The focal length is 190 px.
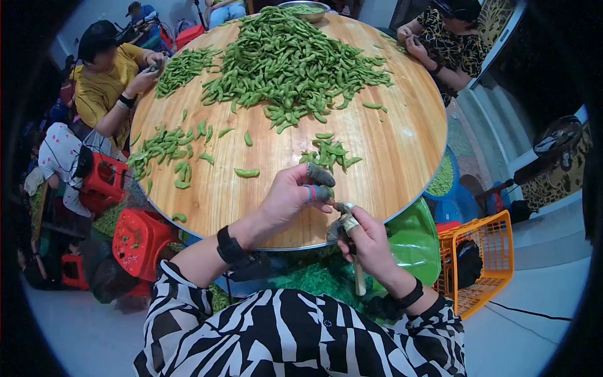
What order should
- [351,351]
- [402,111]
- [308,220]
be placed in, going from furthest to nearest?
1. [402,111]
2. [308,220]
3. [351,351]

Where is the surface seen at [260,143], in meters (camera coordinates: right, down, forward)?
(-0.098, -0.120, 0.421)

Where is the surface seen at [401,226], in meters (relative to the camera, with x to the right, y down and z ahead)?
(0.282, 0.086, 0.498)

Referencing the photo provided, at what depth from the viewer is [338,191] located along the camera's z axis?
1.305ft

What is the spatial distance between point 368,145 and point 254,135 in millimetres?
268

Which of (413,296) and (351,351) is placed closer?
(351,351)

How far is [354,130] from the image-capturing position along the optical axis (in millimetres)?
435

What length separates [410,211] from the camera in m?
0.47

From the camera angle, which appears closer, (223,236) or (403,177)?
(223,236)

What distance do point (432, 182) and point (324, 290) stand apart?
0.81 metres

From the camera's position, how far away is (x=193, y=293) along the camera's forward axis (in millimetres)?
233

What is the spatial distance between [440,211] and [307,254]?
42.17 inches

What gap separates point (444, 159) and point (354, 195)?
824 mm

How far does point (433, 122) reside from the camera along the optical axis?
453mm

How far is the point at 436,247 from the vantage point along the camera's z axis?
413mm

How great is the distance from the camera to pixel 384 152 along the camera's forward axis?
0.42 meters

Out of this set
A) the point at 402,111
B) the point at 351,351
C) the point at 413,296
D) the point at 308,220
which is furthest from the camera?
the point at 402,111

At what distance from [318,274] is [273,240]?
11.5 cm

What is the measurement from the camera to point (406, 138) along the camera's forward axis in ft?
1.42

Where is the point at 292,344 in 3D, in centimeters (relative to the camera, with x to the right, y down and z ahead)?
(-1.3, 16.8, 17.3)

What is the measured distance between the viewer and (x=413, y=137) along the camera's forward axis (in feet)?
1.44

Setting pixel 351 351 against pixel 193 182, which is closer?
pixel 351 351

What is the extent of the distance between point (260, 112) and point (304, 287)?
0.41 meters
